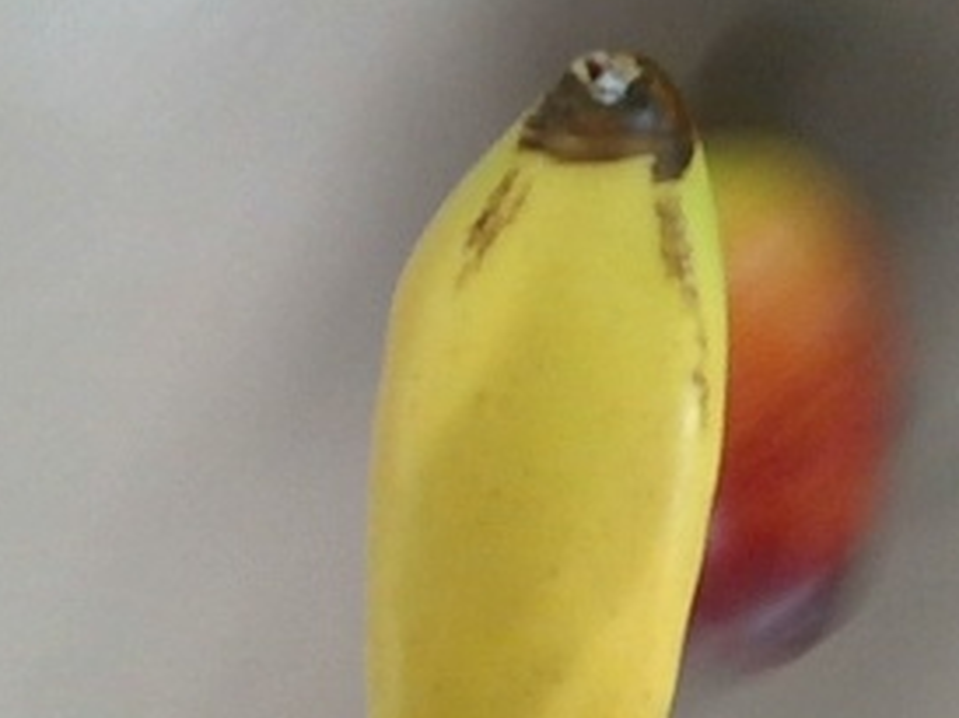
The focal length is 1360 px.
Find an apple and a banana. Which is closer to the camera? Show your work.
Apple: at (813, 397), depth ≈ 28.7 cm
Banana: at (547, 415), depth ≈ 13.4 cm
Comparison: 13.4 < 28.7
Closer to the camera: banana
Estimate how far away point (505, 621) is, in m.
0.138
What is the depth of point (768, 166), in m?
0.299
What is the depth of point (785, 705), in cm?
38.3
